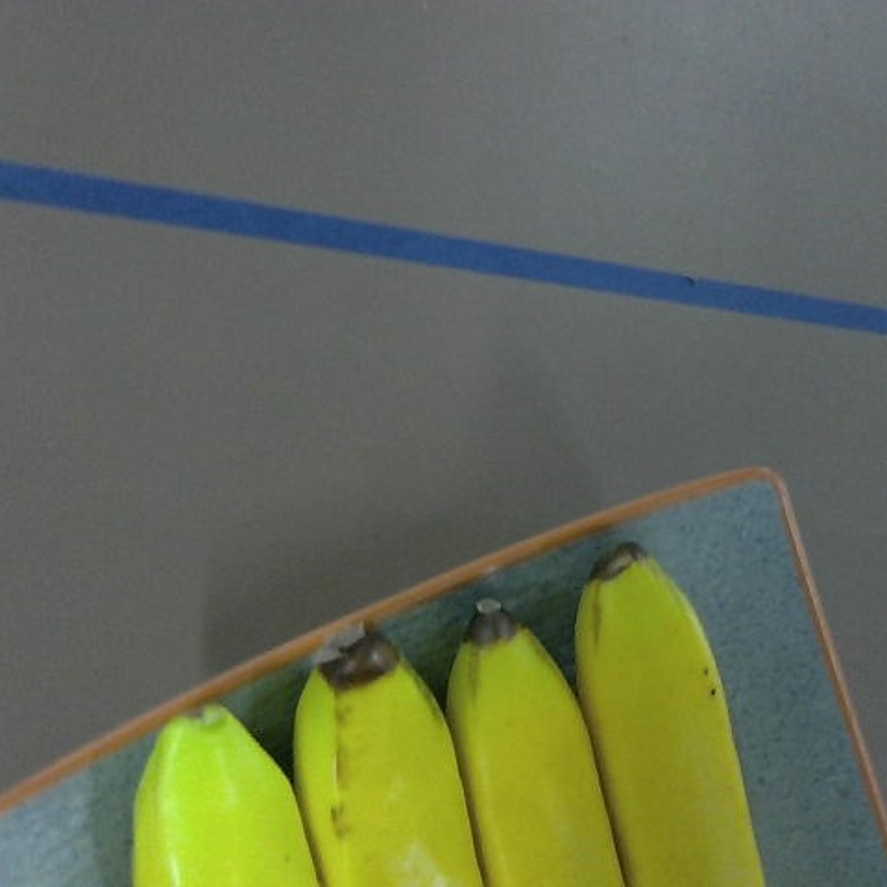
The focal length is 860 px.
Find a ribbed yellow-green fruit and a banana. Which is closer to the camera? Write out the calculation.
Ribbed yellow-green fruit: pixel (217, 821), depth: about 17.0 cm
Banana: pixel (649, 682), depth: about 20.3 cm
Comparison: 17.0 < 20.3
Closer to the camera: ribbed yellow-green fruit
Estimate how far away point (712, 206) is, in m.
0.308
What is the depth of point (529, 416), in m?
0.281
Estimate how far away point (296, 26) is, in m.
0.260
